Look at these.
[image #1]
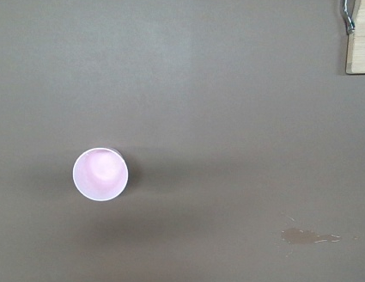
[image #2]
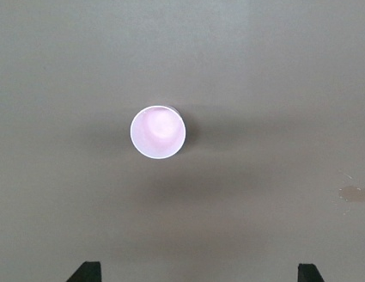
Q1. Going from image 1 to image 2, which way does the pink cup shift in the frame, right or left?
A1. Right

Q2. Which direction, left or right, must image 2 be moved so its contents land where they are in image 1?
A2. Left

